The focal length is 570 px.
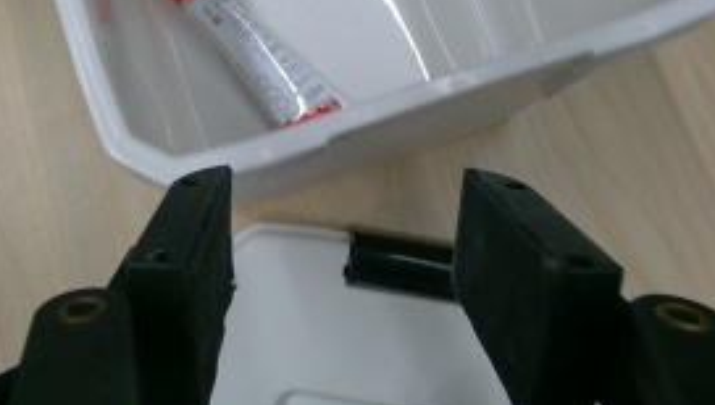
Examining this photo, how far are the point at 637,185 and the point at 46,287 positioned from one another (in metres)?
0.282

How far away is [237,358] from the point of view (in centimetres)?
23.0

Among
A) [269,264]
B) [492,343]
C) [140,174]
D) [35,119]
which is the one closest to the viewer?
[492,343]

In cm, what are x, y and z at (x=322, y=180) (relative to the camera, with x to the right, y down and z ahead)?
(-1.7, -1.1, 27.0)

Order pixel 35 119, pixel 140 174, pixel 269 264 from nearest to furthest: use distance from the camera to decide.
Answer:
pixel 140 174 → pixel 269 264 → pixel 35 119

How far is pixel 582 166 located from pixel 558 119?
1.00 inches

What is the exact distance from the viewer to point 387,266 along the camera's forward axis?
0.240m

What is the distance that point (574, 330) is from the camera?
7.5 cm

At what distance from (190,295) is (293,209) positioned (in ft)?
0.647

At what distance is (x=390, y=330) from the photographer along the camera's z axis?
239mm

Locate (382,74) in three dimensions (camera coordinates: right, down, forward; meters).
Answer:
(0.012, -0.063, 0.281)

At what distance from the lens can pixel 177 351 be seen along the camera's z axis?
0.238 ft

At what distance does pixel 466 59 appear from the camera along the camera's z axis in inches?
11.30

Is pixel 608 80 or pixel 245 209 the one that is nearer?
pixel 245 209

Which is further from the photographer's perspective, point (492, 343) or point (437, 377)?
point (437, 377)

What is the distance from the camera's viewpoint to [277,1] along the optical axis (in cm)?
28.0

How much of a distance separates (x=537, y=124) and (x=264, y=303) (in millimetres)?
158

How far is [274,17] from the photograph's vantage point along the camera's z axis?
27.8cm

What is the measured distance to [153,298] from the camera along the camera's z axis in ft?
0.229

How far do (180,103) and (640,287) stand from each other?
232mm

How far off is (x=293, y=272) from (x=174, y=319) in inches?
6.56

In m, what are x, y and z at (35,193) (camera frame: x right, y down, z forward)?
(-0.151, -0.004, 0.253)

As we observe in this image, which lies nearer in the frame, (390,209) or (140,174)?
(140,174)
